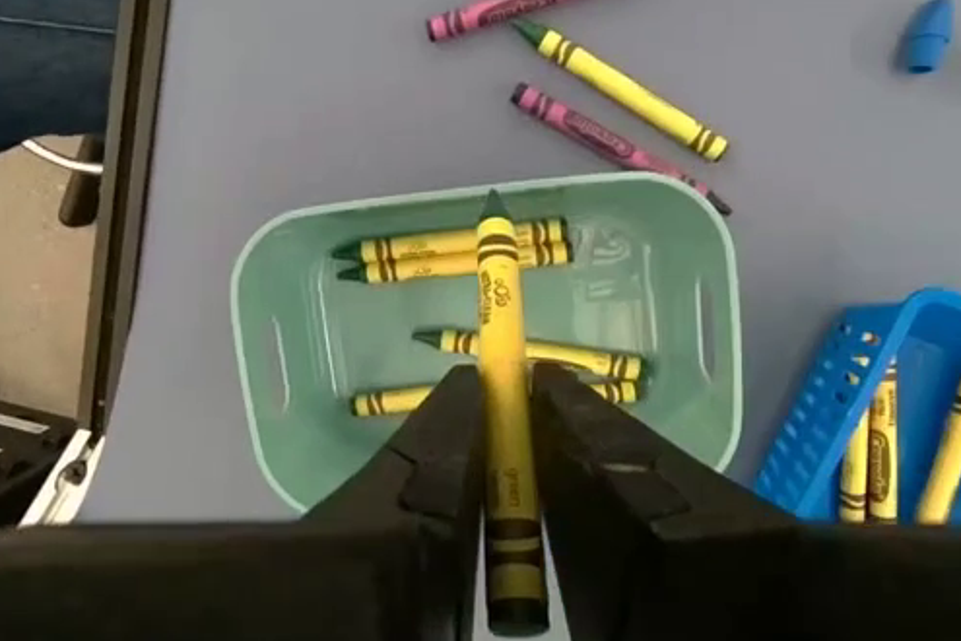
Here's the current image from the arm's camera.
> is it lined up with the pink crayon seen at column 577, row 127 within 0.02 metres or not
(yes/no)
no
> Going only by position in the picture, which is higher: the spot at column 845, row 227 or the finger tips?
the spot at column 845, row 227
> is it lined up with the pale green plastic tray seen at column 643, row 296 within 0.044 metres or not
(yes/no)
no
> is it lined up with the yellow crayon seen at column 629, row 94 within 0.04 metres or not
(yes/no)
no
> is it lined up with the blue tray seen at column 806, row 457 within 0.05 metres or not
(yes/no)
no
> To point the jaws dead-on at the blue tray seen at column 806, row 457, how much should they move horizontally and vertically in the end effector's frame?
right by 10.8 centimetres, then down by 6.7 centimetres
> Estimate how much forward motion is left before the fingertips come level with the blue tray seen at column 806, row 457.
8.0 centimetres
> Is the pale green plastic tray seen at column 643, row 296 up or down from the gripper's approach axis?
down
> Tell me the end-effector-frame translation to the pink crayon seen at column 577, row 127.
right by 3.8 centimetres, then up by 3.1 centimetres, then forward by 14.5 centimetres
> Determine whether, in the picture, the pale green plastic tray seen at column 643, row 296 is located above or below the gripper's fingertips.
above
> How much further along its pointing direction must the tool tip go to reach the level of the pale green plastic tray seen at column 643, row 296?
13.3 centimetres
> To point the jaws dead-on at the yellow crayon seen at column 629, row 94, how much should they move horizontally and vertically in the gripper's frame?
right by 5.6 centimetres, then up by 4.3 centimetres
